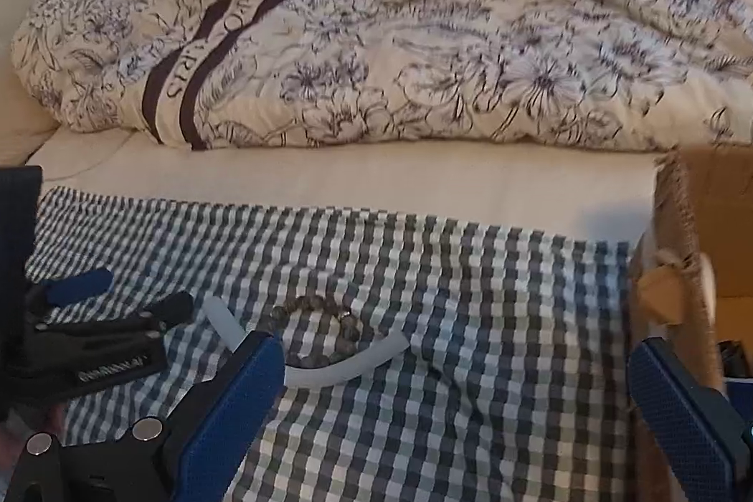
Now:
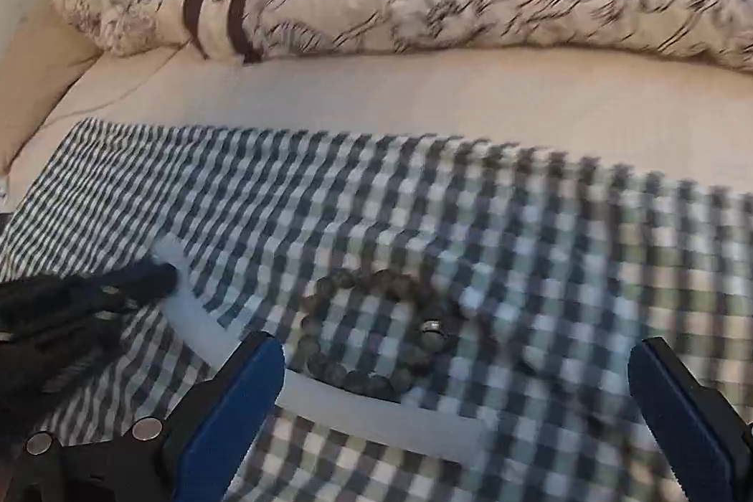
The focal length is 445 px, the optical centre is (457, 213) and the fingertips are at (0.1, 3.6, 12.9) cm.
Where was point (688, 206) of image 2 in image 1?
[516, 244]
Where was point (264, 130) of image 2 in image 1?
[216, 204]
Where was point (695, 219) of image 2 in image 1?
[519, 253]
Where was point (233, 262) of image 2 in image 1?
[202, 294]
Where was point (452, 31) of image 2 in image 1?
[347, 133]
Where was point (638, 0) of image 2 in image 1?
[473, 105]
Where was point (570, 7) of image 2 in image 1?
[426, 113]
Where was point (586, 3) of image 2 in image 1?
[437, 110]
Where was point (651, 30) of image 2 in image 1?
[483, 125]
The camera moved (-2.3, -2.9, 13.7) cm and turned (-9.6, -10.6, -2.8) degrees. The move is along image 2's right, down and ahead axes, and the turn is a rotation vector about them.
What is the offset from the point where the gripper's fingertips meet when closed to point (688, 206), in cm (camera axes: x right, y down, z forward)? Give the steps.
Same point in image 1: (516, 244)
Lens distortion: too large to triangulate
Depth ≈ 20.3 cm
Right of the camera ≈ 11.6 cm
Down from the camera ≈ -0.3 cm
From the fingertips = (right, down, depth) − fingertips = (11.6, -0.3, 20.3) − (0.1, 3.6, 12.9) = (11.5, -3.9, 7.4) cm
Between the fingers? no
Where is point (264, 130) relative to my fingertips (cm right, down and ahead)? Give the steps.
Same point in image 1: (216, 204)
Lens distortion: too large to triangulate
Depth ≈ 31.7 cm
Right of the camera ≈ -15.0 cm
Down from the camera ≈ -6.4 cm
From the fingertips = (right, down, depth) − fingertips = (-15.0, -6.4, 31.7) − (0.1, 3.6, 12.9) = (-15.1, -10.0, 18.8) cm
Between the fingers? no
